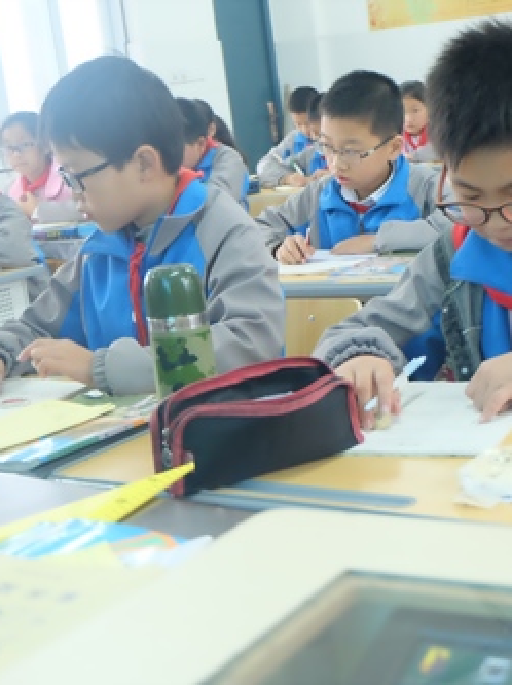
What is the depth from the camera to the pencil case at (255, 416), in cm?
120.2
